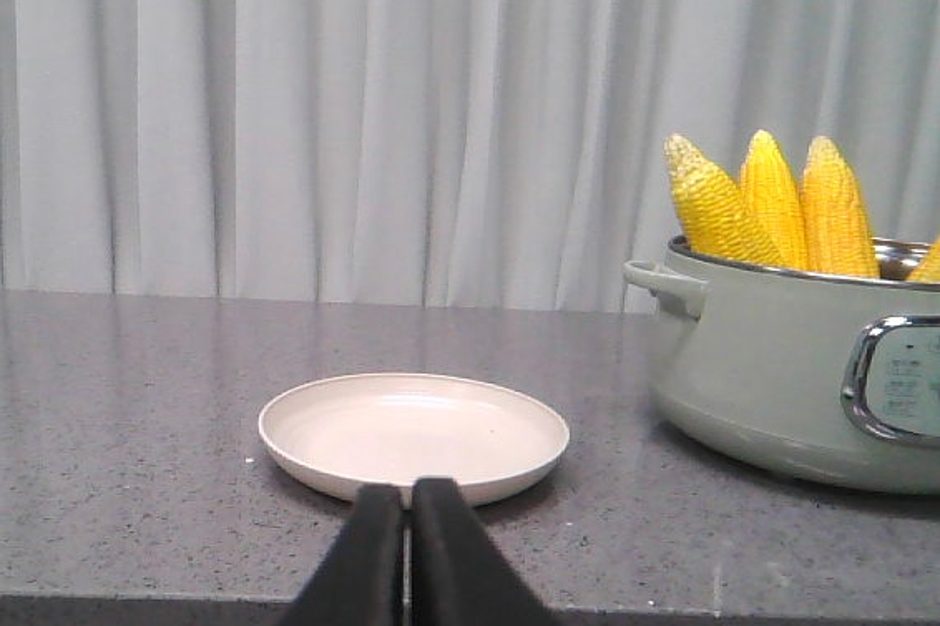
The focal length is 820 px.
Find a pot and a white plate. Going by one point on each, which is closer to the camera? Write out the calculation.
Pot: at (811, 376), depth ≈ 47.6 cm
White plate: at (349, 430), depth ≈ 54.8 cm
Depths: 47.6 < 54.8
Answer: pot
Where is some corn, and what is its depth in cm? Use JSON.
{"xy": [841, 248], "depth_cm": 61.3}
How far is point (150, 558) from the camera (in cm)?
40.4
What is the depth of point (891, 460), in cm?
46.8
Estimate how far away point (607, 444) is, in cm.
57.0
